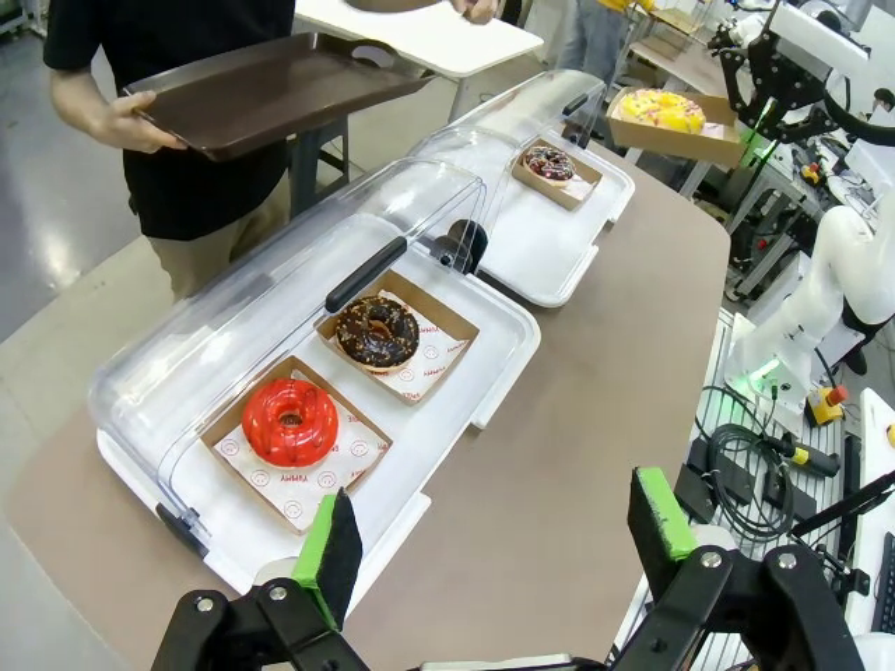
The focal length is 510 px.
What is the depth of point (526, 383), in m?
0.677
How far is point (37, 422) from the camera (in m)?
1.106
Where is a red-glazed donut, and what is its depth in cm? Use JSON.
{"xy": [290, 418], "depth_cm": 50.0}
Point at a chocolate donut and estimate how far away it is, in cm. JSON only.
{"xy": [378, 332], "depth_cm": 59.1}
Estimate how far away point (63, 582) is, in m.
0.332
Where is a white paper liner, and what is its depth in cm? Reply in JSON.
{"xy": [294, 489], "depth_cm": 45.8}
